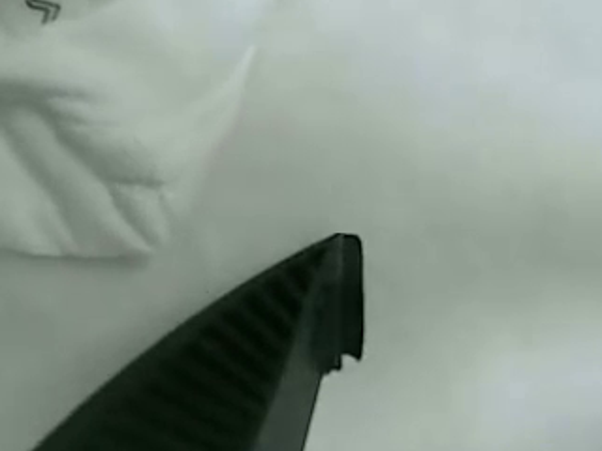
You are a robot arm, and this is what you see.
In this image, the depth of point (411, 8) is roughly 11.9 centimeters.
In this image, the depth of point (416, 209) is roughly 12.4 centimeters.
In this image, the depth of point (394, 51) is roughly 12.0 centimeters.
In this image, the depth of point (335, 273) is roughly 12.3 centimeters.
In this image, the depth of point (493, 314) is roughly 12.6 centimeters.
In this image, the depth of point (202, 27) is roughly 12.2 centimeters.
